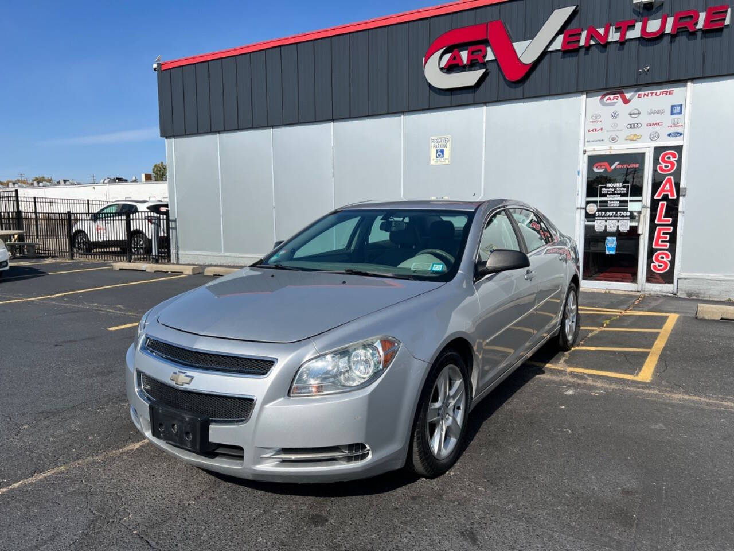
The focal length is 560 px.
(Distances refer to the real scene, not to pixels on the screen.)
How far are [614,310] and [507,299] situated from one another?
16.8 feet

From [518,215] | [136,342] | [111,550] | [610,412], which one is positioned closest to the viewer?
[111,550]

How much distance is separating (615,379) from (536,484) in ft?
7.54

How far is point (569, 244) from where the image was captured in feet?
20.7

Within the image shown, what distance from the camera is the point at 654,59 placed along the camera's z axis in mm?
9180

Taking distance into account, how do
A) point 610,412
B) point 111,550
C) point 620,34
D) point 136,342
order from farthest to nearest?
point 620,34 → point 610,412 → point 136,342 → point 111,550

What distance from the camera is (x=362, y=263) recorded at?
4000 millimetres

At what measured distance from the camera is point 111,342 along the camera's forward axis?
6395 mm

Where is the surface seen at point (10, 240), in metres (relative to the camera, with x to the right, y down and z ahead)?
(-11.60, -1.15, 18.38)

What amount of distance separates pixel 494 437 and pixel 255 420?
6.02ft

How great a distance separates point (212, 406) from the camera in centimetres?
271

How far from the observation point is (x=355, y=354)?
2.74 meters

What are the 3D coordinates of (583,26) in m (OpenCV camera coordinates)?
(3.70, -4.25, 9.64)

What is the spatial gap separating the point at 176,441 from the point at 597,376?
383cm

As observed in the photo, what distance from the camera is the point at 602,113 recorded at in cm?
972

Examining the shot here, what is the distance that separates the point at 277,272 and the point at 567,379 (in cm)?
278

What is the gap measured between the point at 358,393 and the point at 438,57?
970 centimetres

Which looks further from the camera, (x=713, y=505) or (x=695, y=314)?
(x=695, y=314)

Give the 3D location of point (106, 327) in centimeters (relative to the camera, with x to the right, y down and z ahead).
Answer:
(-333, 66, 720)

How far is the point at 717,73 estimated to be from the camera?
8.79 meters

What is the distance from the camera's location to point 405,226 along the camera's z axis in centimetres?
425

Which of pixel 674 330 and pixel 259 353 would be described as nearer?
pixel 259 353

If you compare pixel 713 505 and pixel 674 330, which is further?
pixel 674 330
